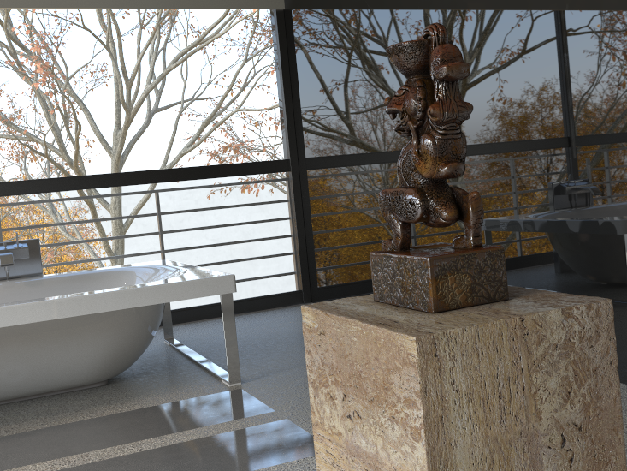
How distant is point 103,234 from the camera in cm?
1786

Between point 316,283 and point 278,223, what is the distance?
2.16m

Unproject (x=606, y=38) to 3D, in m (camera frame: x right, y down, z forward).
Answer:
(1.09, -0.73, 2.82)

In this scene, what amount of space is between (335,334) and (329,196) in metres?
4.17

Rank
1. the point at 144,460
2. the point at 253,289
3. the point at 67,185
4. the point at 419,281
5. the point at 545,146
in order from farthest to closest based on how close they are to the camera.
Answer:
the point at 253,289, the point at 67,185, the point at 545,146, the point at 144,460, the point at 419,281

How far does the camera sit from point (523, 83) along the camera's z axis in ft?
10.7

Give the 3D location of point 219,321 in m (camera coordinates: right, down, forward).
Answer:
(-0.65, 0.59, 5.24)

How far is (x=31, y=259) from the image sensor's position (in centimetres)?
439

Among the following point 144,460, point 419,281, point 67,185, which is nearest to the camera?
point 419,281

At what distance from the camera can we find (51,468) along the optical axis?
2601mm

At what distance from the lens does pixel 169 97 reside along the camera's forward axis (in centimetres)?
711

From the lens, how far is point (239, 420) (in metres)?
2.94

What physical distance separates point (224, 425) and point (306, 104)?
2980mm

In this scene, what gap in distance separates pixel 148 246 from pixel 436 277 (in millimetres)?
6145

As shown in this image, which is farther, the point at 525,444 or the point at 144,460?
the point at 144,460

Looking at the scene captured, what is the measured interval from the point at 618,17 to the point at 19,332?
2.74m

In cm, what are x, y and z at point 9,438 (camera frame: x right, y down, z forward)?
(-119, 79, 298)

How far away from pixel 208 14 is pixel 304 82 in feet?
8.86

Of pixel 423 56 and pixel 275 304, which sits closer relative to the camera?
pixel 423 56

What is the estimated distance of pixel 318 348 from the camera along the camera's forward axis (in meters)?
1.10

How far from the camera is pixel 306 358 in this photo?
1142 millimetres

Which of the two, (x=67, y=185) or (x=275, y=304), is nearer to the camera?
(x=67, y=185)

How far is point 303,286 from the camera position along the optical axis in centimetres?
566
